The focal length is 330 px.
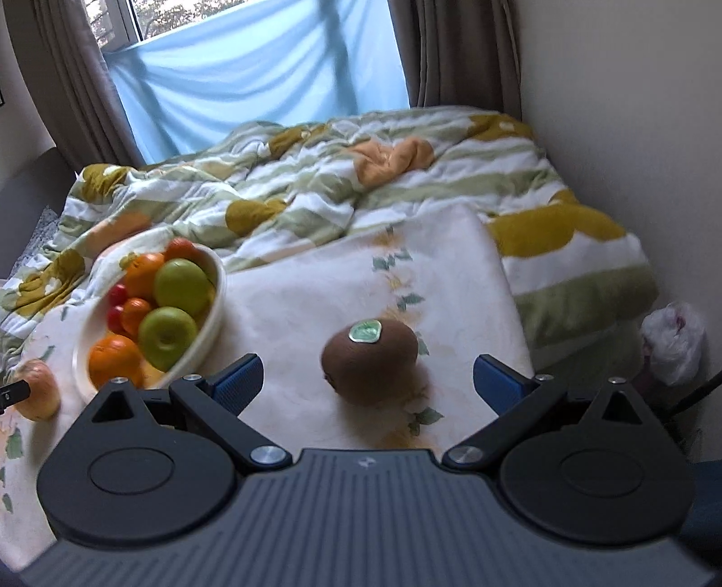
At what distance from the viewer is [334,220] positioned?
0.65 metres

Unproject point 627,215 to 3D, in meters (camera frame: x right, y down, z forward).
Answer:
(0.609, -0.143, 0.595)

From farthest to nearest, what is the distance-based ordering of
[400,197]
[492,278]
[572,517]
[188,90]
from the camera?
[188,90]
[400,197]
[492,278]
[572,517]

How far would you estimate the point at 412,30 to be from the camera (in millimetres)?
987

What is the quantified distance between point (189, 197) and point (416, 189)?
2.069 ft

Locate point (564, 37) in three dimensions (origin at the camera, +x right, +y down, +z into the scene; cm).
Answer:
(53.1, -63.7, 60.2)

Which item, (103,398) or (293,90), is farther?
(293,90)

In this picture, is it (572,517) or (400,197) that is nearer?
(572,517)

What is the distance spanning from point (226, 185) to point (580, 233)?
84.0 cm

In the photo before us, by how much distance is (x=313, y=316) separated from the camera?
0.27 m

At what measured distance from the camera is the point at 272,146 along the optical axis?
3.351ft

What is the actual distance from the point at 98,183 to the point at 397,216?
1041 mm

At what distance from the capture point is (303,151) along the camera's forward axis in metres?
0.96

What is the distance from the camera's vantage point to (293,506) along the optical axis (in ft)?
0.14

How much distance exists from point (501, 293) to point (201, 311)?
10.08 inches

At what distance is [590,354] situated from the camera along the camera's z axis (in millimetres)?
396

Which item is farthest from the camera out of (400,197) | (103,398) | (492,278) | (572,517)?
(400,197)

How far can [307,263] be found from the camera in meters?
0.34

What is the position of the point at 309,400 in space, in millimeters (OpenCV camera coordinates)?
(-38, 84, 217)

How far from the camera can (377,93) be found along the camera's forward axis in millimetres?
1304

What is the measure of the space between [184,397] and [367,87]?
4.831 ft

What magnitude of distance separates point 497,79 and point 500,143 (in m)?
0.52

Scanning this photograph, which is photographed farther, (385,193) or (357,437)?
(385,193)
